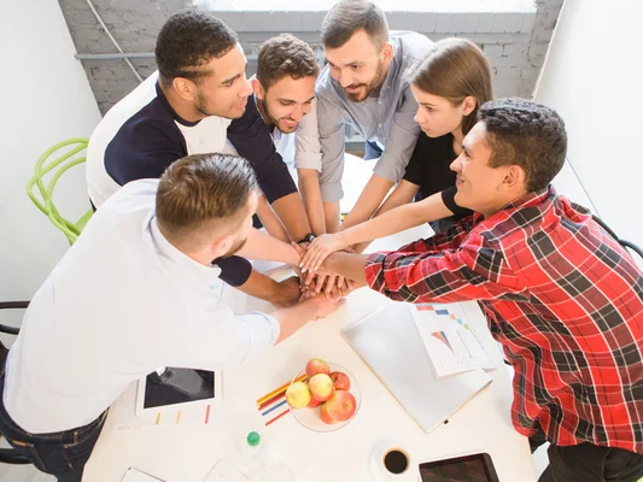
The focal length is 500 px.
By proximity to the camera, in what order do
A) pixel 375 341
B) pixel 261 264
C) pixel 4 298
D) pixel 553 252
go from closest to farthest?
1. pixel 553 252
2. pixel 375 341
3. pixel 261 264
4. pixel 4 298

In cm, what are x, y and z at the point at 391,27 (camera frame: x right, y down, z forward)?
(41, -125, 290)

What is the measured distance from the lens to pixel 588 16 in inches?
107

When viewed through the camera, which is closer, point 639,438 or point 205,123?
point 639,438

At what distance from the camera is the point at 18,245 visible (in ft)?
7.75

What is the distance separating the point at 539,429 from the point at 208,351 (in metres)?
0.93

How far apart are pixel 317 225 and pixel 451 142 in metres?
0.60

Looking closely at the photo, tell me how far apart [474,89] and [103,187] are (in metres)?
1.24

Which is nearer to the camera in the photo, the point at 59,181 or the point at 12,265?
the point at 12,265

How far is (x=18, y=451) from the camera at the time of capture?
1.38 metres

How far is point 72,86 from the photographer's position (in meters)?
2.93

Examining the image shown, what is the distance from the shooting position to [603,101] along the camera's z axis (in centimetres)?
258

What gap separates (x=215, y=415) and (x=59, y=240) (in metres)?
1.86

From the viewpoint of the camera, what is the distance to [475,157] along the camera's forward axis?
128 centimetres

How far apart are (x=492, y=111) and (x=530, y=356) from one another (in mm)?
659

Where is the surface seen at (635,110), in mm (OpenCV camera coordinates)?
(1495, -624, 2322)

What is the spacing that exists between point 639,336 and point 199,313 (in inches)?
40.6

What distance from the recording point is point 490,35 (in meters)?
3.02

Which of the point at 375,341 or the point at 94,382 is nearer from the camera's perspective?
the point at 94,382

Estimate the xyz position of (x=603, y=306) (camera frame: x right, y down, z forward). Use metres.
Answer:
(0.65, 0.15, 1.12)

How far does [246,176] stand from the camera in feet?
4.00

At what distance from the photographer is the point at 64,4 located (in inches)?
110

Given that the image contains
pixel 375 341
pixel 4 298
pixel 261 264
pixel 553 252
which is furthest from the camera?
pixel 4 298
